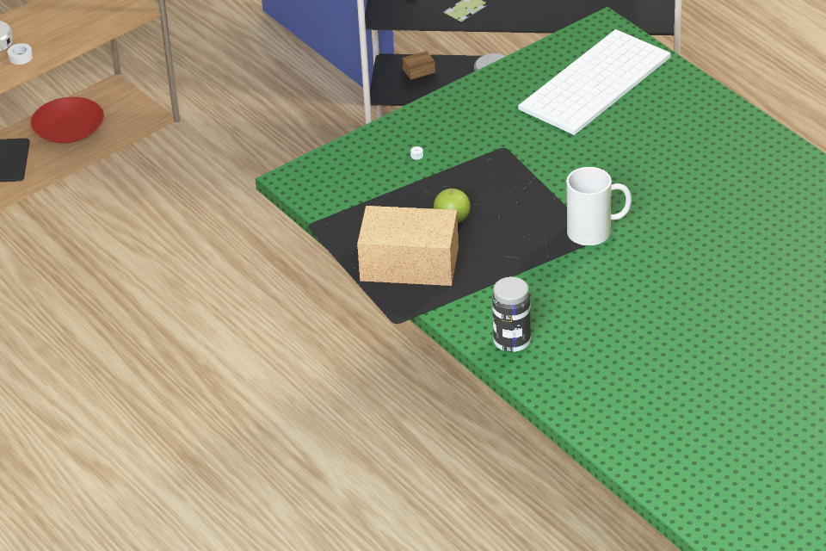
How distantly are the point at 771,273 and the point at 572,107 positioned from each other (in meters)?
0.57

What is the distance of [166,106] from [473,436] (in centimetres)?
132.6

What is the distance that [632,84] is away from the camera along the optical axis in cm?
484.9

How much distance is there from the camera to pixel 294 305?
17.962 feet

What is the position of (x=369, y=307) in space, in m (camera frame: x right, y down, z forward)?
(-0.091, 0.068, 5.458)

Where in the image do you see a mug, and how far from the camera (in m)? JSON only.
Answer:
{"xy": [591, 205], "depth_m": 4.455}

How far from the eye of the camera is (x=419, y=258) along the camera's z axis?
4.42m

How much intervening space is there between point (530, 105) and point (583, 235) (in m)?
0.40

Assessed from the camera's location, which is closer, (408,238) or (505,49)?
(408,238)

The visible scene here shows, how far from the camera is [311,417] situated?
5.21 m

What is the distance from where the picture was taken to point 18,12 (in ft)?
19.04

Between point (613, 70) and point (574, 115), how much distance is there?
159mm

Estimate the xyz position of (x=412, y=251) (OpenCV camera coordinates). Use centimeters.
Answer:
(-0.1, -4.0, 440.8)

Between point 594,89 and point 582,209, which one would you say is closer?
point 582,209

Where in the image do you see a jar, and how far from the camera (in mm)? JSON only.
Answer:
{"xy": [511, 314], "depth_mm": 4254}

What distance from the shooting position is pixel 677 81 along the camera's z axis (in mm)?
4867

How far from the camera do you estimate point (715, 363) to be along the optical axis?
427.3 cm

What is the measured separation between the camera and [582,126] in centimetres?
476.3

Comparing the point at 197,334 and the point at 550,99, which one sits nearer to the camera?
the point at 550,99
